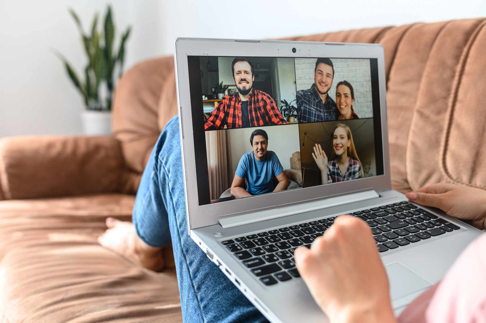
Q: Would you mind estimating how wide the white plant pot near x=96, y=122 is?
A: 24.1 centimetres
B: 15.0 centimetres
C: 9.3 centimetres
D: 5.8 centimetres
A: B: 15.0 centimetres
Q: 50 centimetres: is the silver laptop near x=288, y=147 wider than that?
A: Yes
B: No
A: B: No
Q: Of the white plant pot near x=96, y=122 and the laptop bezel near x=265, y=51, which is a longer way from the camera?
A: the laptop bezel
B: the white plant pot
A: B: the white plant pot
